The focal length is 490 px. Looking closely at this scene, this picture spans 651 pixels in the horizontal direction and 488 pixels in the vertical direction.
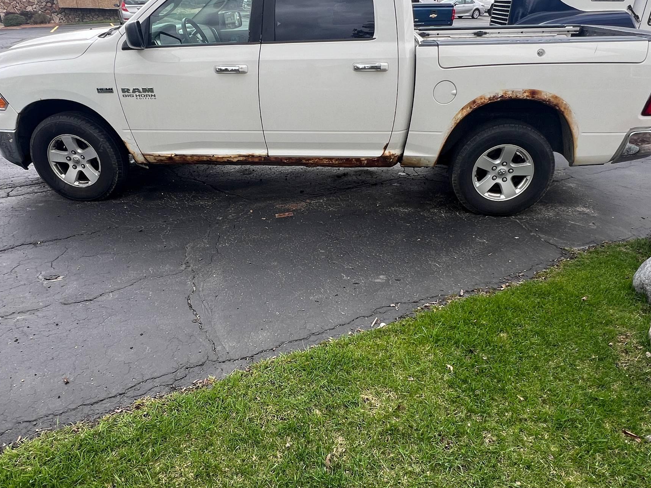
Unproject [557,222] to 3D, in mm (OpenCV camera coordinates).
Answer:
(2254, -212, 4693)

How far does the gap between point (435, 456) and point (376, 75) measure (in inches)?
121

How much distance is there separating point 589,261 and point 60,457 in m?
3.87

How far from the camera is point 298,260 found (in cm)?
405

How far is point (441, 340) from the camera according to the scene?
10.0 feet

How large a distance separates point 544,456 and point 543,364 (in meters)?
0.65

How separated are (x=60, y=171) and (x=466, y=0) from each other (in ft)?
124

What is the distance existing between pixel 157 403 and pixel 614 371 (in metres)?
2.58

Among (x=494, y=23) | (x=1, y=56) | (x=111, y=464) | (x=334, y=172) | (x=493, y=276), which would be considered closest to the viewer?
(x=111, y=464)

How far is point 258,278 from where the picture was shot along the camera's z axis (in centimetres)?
382

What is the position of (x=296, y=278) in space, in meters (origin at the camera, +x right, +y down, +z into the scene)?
(-0.22, 0.27, 3.82)

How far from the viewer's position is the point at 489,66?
4074 mm

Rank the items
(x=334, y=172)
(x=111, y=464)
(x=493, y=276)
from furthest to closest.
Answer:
(x=334, y=172) > (x=493, y=276) > (x=111, y=464)

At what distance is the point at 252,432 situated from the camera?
2470 mm

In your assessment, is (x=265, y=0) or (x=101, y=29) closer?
(x=265, y=0)

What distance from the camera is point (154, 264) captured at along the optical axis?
4.02m

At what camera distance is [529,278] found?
150 inches

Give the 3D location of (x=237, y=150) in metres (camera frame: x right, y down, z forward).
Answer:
(-0.84, -0.89, 4.65)

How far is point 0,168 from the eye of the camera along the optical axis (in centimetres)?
607

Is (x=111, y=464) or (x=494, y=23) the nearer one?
(x=111, y=464)

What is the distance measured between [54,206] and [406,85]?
3.70 metres

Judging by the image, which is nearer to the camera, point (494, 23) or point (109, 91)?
point (109, 91)

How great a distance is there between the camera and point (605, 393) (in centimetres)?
266
